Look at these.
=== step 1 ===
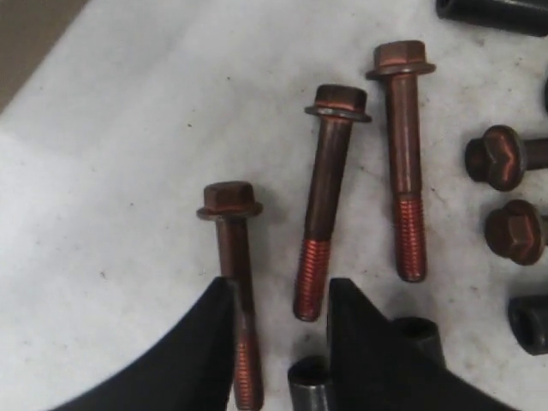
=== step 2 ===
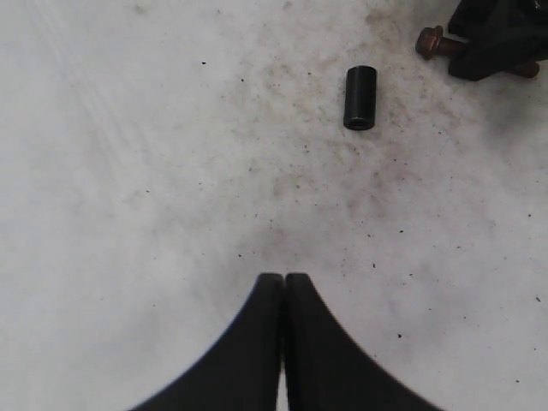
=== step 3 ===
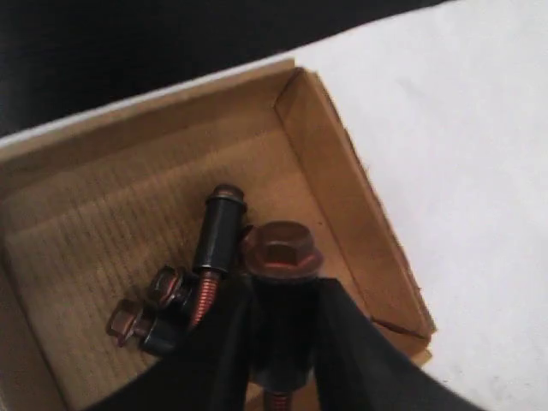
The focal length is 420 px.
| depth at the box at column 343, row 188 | 223 millimeters |
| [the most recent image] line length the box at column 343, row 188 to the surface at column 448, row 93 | 161 millimeters |
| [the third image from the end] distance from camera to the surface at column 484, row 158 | 129 millimeters |
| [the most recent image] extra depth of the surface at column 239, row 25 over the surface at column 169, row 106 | 71 millimeters |
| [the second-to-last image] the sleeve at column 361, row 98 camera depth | 242 millimeters |
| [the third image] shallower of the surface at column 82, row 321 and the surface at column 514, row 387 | The surface at column 82, row 321 |
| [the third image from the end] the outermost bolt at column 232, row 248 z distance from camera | 133 millimeters |
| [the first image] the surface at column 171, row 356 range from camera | 76 millimeters |
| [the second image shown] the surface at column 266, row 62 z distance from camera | 263 millimeters |
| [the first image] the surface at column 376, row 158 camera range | 141 millimeters |
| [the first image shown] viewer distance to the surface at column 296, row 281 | 140 millimeters |
